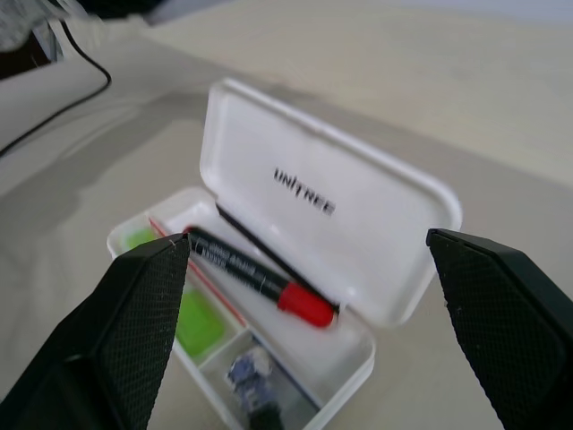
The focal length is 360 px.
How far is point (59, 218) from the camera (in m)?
0.31
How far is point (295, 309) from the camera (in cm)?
21.1
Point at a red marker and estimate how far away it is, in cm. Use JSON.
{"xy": [293, 299], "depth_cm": 21.2}
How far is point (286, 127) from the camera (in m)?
0.22
